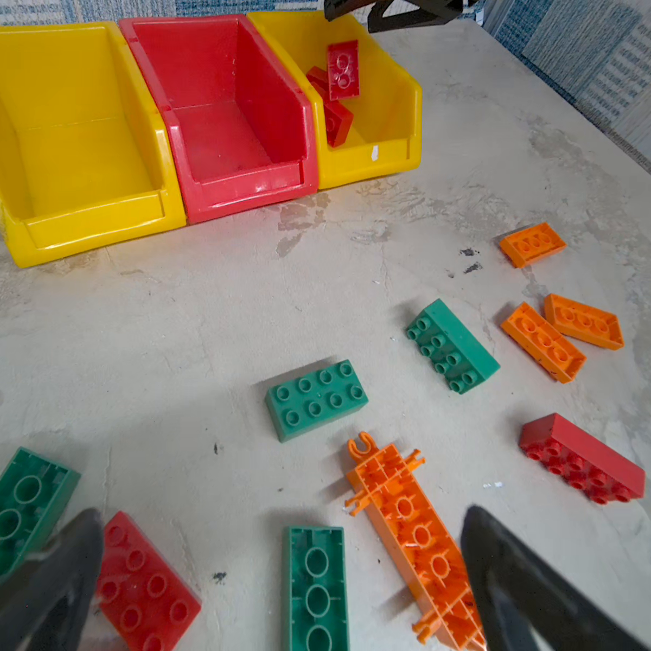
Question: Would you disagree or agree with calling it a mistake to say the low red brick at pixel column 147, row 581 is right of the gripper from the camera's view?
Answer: Agree

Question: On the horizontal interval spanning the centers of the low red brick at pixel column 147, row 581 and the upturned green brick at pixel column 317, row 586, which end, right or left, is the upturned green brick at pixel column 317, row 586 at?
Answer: Right

